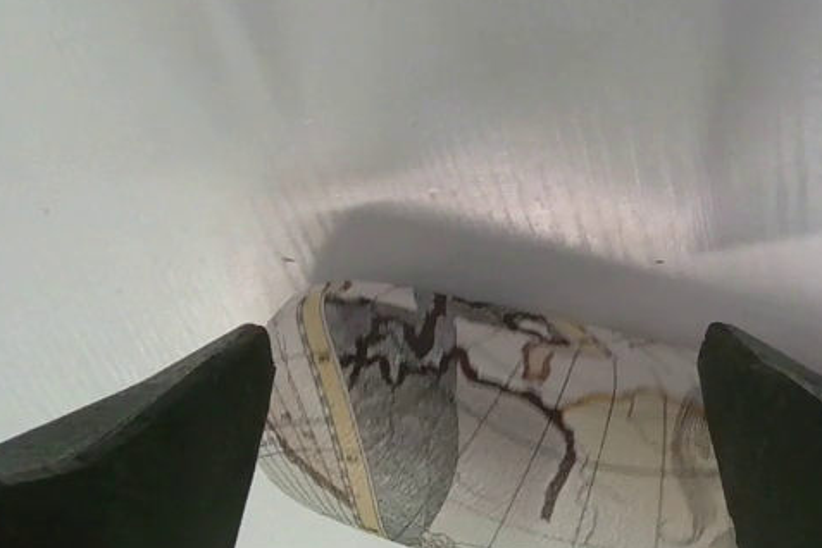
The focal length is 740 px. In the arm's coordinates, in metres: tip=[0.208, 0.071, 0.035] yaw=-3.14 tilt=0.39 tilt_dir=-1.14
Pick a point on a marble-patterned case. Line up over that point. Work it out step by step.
Marble-patterned case: at (485, 431)
Where the gripper would land: (507, 260)
Offset right in the picture ≈ 0.001 m
Offset up in the picture ≈ -0.020 m
Picture right, in the arm's axes = (cos(yaw), sin(yaw)) = (cos(-3.14), sin(-3.14)) = (-1.000, -0.002)
Picture up, in the arm's axes = (-sin(yaw), cos(yaw)) = (0.002, -1.000)
Move = offset right · picture right + offset up · picture up = 0.001 · (-1.000, -0.002) + (-0.020) · (0.002, -1.000) = (-0.001, 0.020) m
New position = tip + move = (0.208, 0.071) + (-0.001, 0.020) = (0.207, 0.091) m
Distance to move = √((-0.001)² + 0.020²) = 0.02002 m
Lined up before the move (within 0.02 m)? 0.02002 ≥ 0.02, so no
